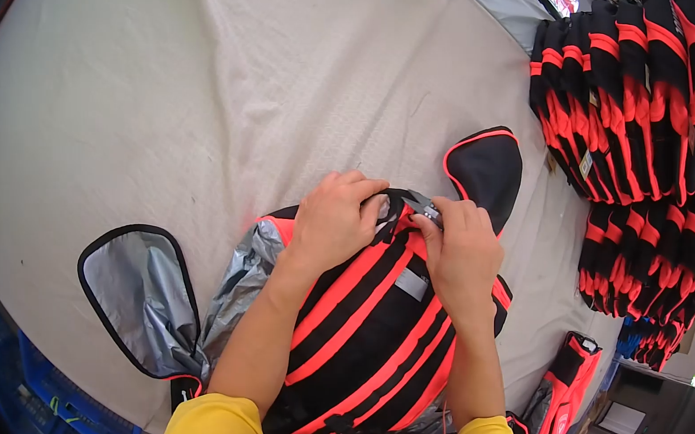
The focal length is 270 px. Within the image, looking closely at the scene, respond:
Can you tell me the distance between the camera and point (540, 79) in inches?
19.61

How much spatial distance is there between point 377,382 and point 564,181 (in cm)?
72.3

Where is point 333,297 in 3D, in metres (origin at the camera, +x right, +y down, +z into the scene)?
(-0.020, 0.106, 0.347)

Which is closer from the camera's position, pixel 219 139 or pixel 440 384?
pixel 219 139

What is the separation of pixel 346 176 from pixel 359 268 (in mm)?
123

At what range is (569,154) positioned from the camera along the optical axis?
0.526m

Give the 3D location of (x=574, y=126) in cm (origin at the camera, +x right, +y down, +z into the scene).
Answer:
(54.2, -21.7, 45.8)

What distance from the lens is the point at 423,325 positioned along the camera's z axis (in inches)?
14.12

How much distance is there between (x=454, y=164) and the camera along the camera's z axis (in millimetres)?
412

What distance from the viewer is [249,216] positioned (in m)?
0.358

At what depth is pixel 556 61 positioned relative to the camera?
17.57 inches

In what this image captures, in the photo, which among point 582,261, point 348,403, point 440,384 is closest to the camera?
point 348,403

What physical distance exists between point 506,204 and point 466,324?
0.273 metres

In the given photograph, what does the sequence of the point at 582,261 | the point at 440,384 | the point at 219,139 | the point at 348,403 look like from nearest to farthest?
the point at 348,403 → the point at 219,139 → the point at 440,384 → the point at 582,261

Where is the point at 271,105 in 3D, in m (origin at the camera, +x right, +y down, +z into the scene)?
(-0.113, -0.160, 0.361)

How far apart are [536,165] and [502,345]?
45.0 cm

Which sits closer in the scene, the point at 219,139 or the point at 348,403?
the point at 348,403

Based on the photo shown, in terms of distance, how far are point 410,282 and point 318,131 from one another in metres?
0.265

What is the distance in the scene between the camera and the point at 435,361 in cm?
38.6

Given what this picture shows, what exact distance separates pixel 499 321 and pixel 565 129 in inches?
18.95

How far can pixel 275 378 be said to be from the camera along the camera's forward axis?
0.296m

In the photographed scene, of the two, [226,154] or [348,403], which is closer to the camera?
[348,403]

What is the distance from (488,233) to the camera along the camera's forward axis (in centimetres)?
28.2
